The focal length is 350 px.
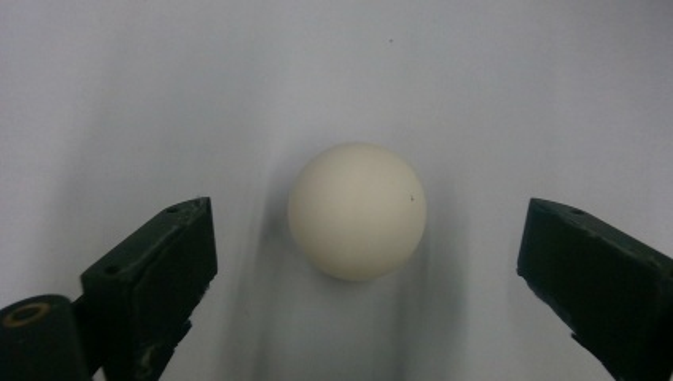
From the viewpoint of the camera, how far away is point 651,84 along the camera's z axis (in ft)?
0.461

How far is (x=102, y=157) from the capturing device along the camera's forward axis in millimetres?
130

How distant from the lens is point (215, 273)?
0.091 meters

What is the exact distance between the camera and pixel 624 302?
0.063 m

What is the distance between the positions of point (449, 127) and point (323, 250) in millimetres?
77

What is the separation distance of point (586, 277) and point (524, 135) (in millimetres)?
78

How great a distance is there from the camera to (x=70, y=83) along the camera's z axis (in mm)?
138

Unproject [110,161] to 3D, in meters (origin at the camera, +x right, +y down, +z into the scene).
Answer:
(-0.086, -0.011, 0.130)

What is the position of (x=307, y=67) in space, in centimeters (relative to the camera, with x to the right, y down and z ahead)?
(-1.2, -5.0, 14.0)

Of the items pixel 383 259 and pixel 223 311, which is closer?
pixel 383 259

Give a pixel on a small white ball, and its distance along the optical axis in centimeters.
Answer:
(357,211), 8.7 centimeters

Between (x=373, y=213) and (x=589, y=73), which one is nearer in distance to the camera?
(x=373, y=213)

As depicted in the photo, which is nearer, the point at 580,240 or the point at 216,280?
the point at 580,240

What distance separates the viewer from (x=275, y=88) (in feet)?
0.453

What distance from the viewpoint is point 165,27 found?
0.144 meters

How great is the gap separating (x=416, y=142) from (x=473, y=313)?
6.5 centimetres

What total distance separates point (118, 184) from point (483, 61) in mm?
152

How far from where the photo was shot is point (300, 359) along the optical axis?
0.115m
